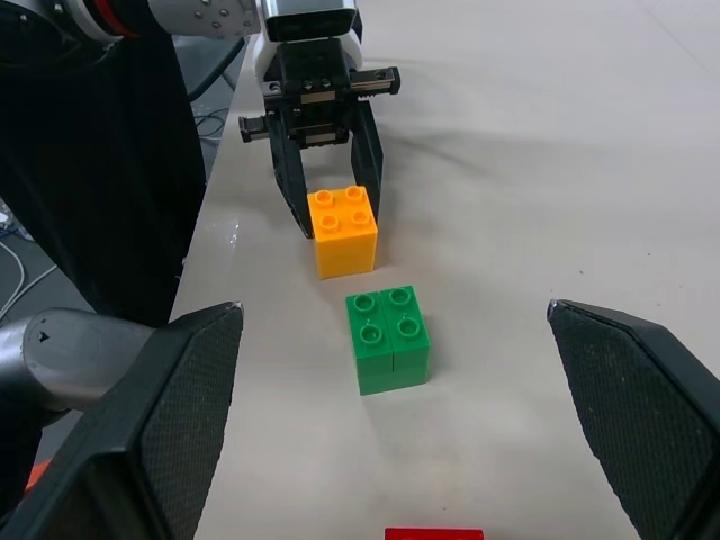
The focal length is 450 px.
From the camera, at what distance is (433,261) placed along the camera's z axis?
0.241 metres

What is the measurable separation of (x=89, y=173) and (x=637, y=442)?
70.4 centimetres

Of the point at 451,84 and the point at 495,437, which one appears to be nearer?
the point at 495,437

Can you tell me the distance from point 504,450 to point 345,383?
2.83 inches

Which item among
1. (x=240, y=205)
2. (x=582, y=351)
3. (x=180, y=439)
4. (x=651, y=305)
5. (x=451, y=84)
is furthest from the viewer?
(x=451, y=84)

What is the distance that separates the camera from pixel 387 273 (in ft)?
0.779

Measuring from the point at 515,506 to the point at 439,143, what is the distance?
0.733 ft

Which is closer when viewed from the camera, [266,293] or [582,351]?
[582,351]

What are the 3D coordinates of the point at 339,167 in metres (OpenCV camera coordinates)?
(-0.010, -0.068, 0.294)

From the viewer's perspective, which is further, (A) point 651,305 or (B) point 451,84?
(B) point 451,84

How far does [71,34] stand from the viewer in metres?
0.269

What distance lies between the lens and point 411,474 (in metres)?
0.176

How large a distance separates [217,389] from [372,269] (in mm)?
162

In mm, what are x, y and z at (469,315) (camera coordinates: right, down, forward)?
(57, 23, 219)

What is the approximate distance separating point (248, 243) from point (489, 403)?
0.508ft

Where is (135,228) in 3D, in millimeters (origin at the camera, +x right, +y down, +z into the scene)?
(-356, -66, 722)

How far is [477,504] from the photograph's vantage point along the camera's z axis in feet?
0.548

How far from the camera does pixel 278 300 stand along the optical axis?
23.1 centimetres

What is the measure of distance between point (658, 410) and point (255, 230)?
0.226m

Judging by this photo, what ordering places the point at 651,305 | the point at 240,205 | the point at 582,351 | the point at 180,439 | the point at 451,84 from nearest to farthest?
the point at 180,439 → the point at 582,351 → the point at 651,305 → the point at 240,205 → the point at 451,84

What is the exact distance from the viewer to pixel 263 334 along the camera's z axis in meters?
0.219

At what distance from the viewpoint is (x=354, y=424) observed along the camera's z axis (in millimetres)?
189

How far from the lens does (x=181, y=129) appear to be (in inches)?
29.35
